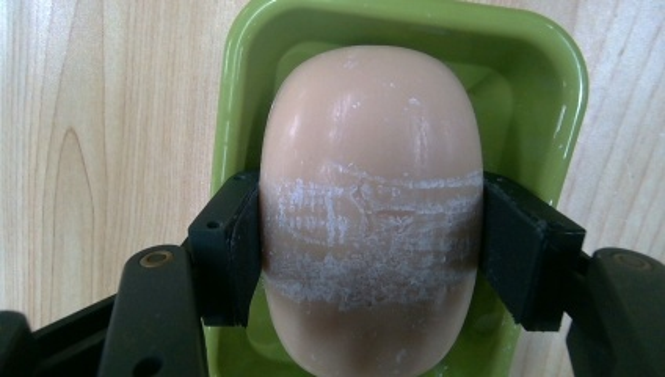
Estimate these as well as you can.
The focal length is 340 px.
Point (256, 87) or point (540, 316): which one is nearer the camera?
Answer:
point (540, 316)
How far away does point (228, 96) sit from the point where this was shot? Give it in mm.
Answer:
86 mm
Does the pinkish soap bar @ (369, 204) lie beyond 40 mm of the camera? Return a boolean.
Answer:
true
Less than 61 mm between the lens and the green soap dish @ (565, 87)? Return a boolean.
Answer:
false
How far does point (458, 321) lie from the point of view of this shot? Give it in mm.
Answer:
83 mm
